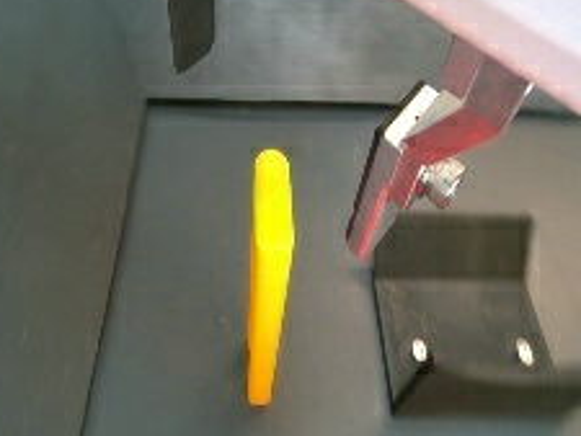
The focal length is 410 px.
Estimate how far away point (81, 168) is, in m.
0.32
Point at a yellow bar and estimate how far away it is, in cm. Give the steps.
Location: (272, 241)
Opposite edges: (252, 276), (289, 278)
Span in the image = √((289 - 252)² + (278 - 276)²) = 37 px
Real span ≈ 1.5 cm
Depth = focal length × real span / span in the image = 410 × 1.5 / 37 = 16.6 cm
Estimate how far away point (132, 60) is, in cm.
39.9
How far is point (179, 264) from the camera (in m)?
0.33
